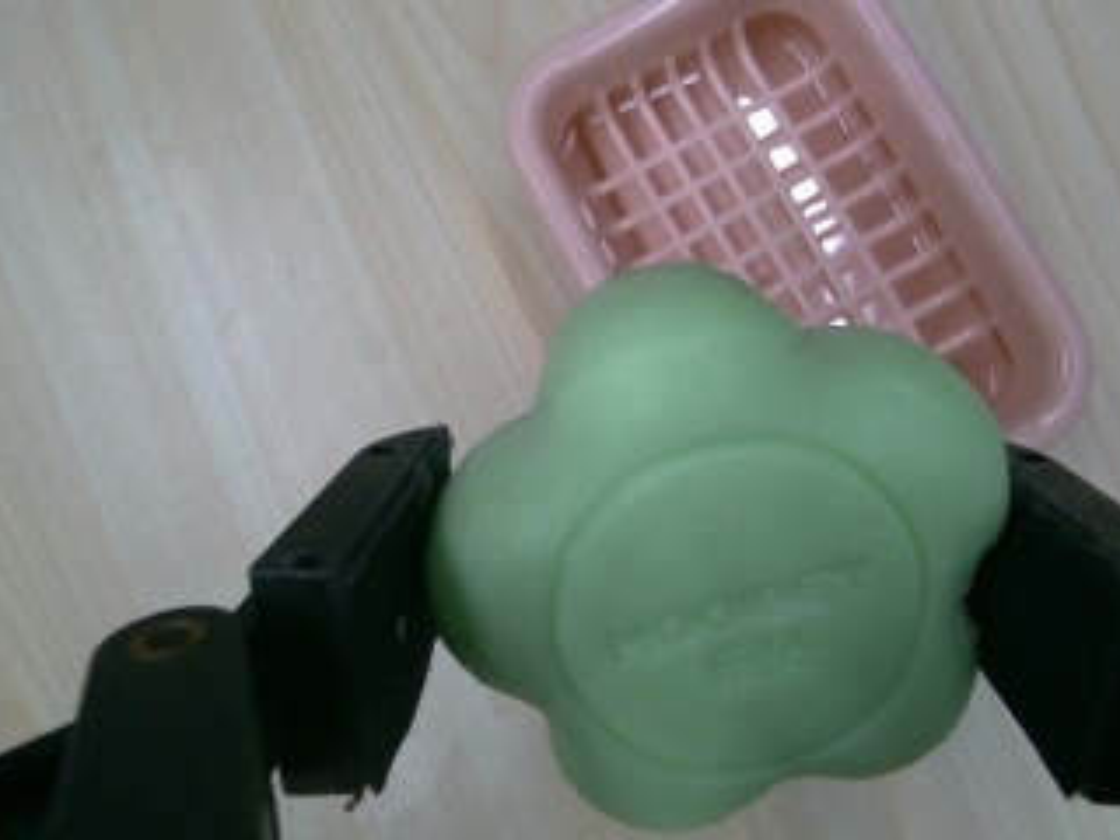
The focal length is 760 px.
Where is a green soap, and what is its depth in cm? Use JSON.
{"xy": [715, 530], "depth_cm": 6.9}
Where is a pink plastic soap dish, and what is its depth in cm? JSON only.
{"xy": [740, 138], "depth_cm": 17.4}
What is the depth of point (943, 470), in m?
0.072
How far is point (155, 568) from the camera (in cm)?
18.0
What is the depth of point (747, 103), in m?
0.173
